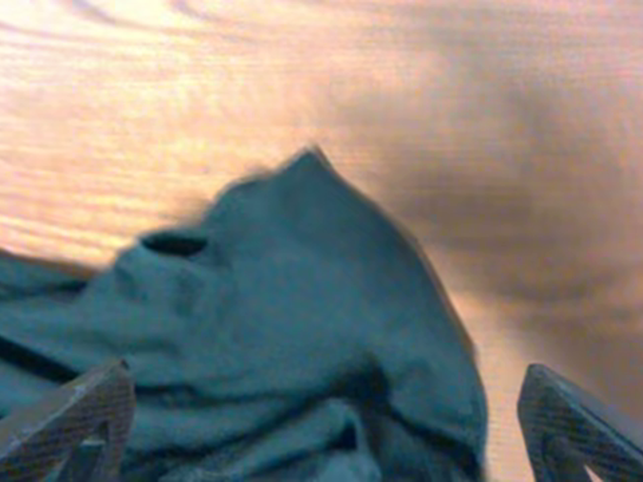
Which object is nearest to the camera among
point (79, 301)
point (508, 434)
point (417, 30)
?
point (508, 434)

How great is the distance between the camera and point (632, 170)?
0.884 ft

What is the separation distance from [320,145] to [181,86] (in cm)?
12.0

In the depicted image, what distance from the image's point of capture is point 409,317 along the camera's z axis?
0.865ft

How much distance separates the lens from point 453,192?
0.921 feet

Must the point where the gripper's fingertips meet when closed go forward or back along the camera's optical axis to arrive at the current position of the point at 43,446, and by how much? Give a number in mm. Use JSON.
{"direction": "back", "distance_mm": 27}

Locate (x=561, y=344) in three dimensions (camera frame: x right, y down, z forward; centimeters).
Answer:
(14.0, 6.0, 25.0)

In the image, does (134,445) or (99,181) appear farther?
(99,181)

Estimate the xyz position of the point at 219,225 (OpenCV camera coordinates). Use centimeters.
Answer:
(-6.8, -1.0, 28.8)

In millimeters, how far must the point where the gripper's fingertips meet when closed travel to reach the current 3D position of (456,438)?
184

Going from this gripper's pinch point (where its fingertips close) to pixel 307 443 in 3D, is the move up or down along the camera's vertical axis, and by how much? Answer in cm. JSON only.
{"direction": "down", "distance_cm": 8.4}

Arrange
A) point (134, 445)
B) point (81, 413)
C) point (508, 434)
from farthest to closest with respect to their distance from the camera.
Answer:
point (134, 445) > point (508, 434) > point (81, 413)

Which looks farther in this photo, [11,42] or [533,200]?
[11,42]

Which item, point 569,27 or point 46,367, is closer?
point 46,367

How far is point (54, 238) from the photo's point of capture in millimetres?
308

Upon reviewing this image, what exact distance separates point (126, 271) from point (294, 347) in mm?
120

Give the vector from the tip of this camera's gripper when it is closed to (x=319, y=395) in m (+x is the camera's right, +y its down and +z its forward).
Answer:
(-0.002, 0.058, 0.164)

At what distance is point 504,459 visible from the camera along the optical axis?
0.238 metres

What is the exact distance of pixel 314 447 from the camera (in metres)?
0.252

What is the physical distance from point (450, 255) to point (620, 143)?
132 millimetres

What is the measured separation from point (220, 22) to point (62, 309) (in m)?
0.241

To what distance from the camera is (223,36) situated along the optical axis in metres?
0.334

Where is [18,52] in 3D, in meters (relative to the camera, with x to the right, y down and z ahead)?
(-0.249, -0.155, 0.355)

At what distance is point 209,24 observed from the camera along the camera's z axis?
33.8 cm

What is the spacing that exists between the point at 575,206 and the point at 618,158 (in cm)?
4.4

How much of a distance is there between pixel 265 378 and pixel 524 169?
210mm

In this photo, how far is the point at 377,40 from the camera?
1.038 feet
